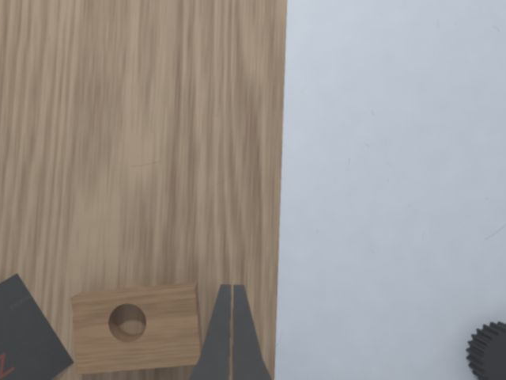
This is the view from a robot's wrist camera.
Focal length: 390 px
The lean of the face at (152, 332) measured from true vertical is 90°.
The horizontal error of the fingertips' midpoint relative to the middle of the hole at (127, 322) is 8.4 cm.
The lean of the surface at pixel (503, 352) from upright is 90°.
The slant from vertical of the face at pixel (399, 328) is 90°.
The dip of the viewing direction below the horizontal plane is 86°.
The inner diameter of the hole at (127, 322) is 2.6 cm.
